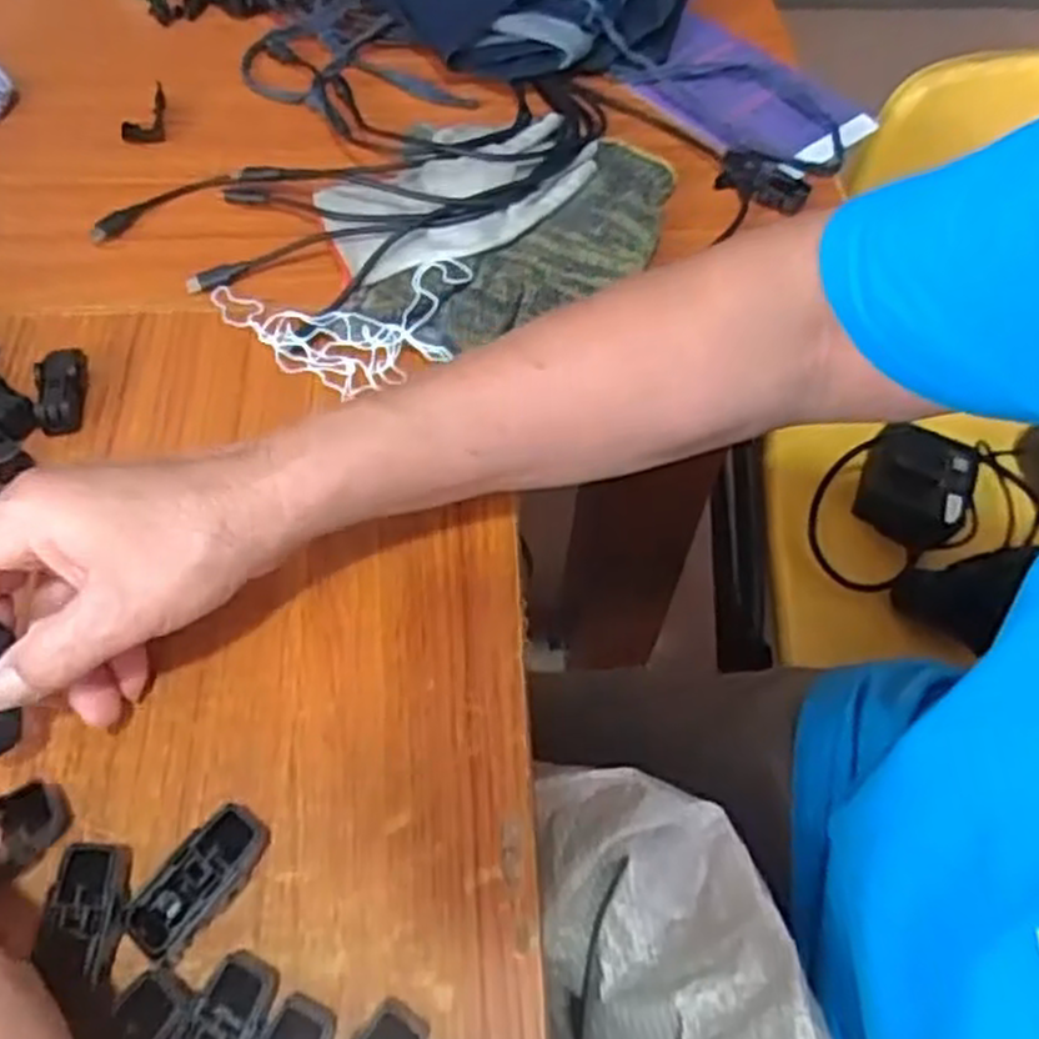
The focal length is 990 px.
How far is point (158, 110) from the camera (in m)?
0.589
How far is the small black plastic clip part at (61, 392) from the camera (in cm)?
46.1
